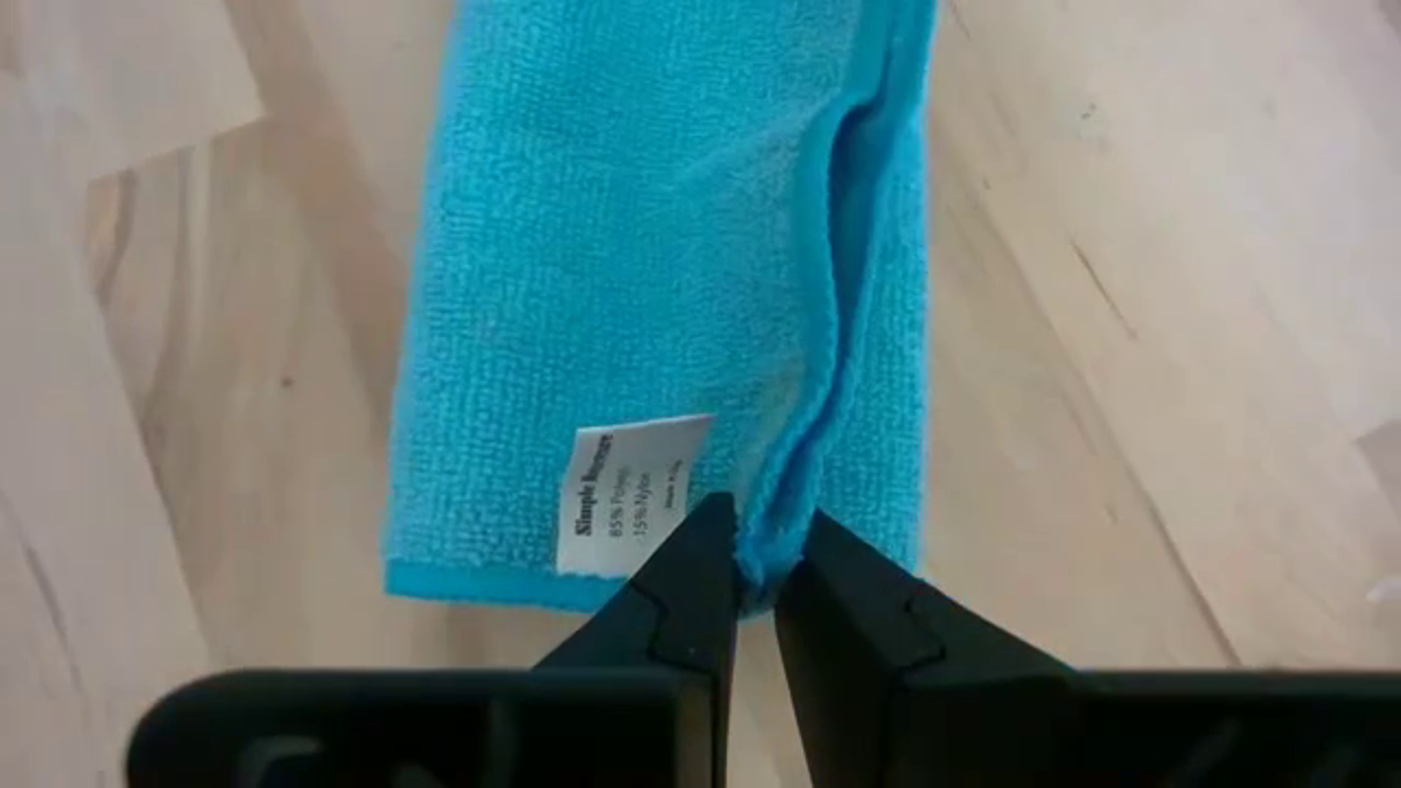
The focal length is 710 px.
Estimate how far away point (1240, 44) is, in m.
0.162
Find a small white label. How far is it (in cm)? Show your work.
Position in the image: (629, 493)
Edges: (560, 489), (685, 498)
Apparent size = √((685 - 560)² + (498 - 489)²) = 125 px
Actual size ≈ 2.3 cm
Distance from the camera = focal length · actual size / apparent size = 710 · 2.3 / 125 = 13.1 cm
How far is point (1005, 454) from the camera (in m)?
0.143
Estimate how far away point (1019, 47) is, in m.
0.162
